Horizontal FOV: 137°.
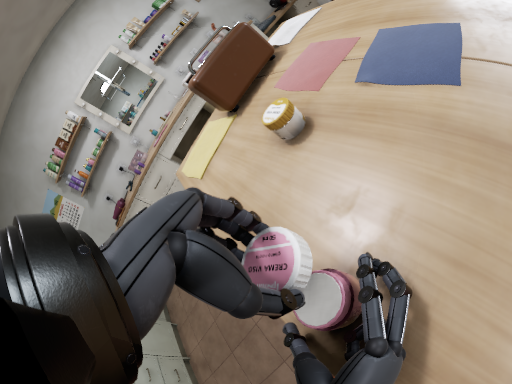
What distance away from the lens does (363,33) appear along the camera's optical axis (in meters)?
0.31

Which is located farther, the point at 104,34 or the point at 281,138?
the point at 104,34

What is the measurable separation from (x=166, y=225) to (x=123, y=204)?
6.423 feet

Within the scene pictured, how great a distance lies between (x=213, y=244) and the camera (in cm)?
8.2

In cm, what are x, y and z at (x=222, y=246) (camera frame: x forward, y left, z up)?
(8.6, 1.4, -2.2)

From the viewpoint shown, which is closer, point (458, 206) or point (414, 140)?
point (458, 206)

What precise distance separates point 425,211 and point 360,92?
200 mm

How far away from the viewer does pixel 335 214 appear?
22.3cm

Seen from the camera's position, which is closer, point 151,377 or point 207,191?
point 207,191

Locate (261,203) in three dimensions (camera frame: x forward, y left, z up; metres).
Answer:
(0.324, -0.008, -0.017)

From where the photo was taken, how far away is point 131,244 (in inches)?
2.40

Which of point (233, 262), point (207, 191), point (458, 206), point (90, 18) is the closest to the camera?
point (233, 262)

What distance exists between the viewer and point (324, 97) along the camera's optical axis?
0.32 meters

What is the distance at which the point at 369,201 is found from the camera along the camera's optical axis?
199 millimetres

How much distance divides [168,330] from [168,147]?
170.9 centimetres

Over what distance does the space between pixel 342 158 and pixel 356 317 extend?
0.18 meters

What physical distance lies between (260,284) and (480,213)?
19.4 cm

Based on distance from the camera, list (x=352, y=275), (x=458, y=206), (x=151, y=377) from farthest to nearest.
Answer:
(x=151, y=377) → (x=352, y=275) → (x=458, y=206)

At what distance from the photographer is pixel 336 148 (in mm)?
260

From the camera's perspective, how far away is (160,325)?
5.411 feet

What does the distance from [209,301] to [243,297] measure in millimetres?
14

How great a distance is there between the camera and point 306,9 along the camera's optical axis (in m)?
1.82

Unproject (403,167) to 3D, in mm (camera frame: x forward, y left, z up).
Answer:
(182, -151, 25)
